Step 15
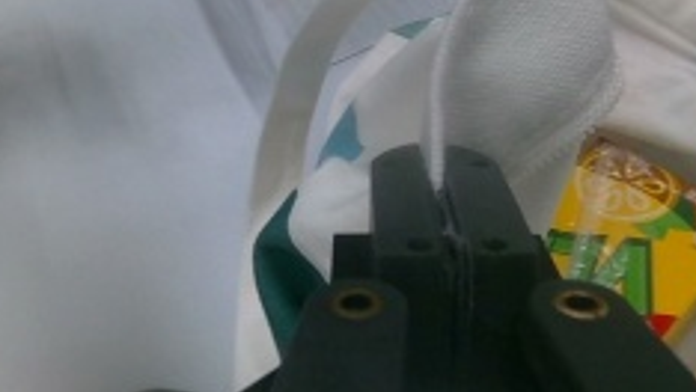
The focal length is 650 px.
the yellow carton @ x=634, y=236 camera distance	0.222 meters
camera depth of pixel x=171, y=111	0.372 meters
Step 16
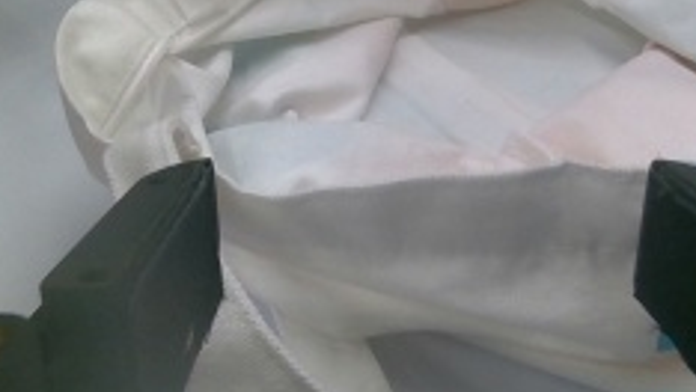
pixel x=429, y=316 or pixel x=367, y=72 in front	pixel x=429, y=316
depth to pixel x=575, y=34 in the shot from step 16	0.318 meters
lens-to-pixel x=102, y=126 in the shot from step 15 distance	0.376 meters
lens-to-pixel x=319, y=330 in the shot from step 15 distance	0.066 meters
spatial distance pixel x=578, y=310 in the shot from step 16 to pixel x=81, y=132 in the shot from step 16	0.149 meters
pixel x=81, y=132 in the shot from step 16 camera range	0.196 meters
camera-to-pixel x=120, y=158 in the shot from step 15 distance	0.358 meters
